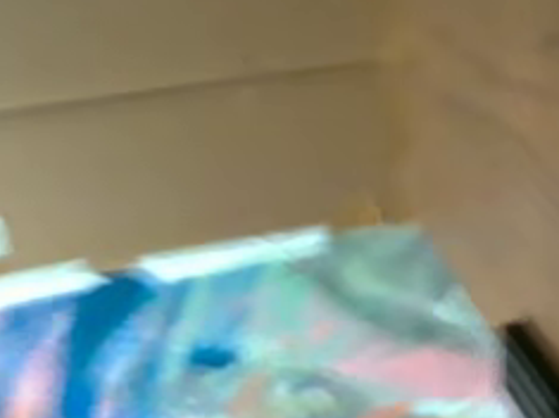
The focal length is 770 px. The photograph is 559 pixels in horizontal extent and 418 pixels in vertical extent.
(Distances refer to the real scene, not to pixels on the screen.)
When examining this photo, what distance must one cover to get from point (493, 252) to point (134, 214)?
453 mm

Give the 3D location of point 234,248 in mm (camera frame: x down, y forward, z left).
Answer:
(46, 965, 52)

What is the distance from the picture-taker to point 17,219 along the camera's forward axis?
0.921 metres

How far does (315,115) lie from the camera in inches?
35.19

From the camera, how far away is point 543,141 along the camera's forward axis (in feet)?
1.639

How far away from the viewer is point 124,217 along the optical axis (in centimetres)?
92.9

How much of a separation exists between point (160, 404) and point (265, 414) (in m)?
0.140

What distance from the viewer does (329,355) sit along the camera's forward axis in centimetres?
104.9

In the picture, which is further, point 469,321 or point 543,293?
point 469,321

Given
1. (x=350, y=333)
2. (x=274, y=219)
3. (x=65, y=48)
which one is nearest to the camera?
(x=65, y=48)

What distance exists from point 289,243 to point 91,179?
0.810 feet

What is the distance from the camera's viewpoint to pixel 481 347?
1.065 meters

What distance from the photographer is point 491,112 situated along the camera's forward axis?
58.9 cm

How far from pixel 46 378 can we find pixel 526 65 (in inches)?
29.98

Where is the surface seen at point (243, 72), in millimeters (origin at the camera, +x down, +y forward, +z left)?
(-154, 864, 38)

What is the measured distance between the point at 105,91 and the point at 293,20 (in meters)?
0.221

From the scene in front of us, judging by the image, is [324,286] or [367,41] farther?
[324,286]

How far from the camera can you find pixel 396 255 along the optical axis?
0.996 meters

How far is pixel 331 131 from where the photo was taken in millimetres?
905

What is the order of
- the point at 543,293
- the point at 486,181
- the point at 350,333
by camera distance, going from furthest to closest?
1. the point at 350,333
2. the point at 486,181
3. the point at 543,293

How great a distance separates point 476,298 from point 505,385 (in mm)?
116

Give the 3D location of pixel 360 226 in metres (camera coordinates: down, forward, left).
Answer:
(0.021, 0.963, -0.103)

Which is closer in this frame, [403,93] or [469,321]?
[403,93]
